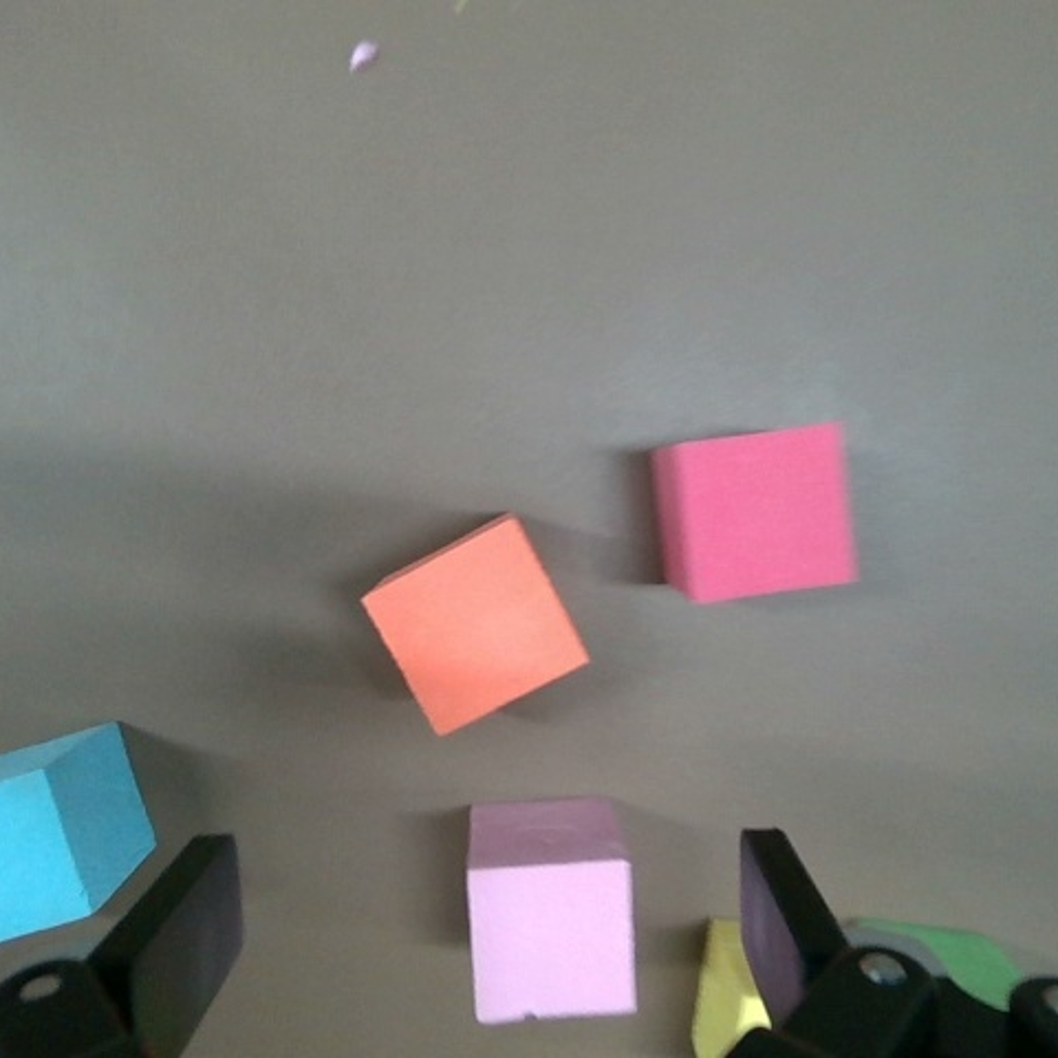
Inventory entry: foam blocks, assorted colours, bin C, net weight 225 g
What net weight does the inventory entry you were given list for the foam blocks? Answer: 225 g
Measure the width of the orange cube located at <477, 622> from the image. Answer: Approximately 61 millimetres.
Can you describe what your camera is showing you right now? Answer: I'm looking down at a plain grey surface with several brightly coloured blocks spread over it, including blue, orange, pink and light purple ones. My dark gripper fingers show at the lower left and lower right, with a yellow object and a green one partly hidden near the right finger. A tiny pale purple scrap lies by itself near the top.
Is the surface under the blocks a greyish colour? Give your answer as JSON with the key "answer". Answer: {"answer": "yes"}
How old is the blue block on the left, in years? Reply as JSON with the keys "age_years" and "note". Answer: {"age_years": null, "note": "The block's age can't be told from a photo."}
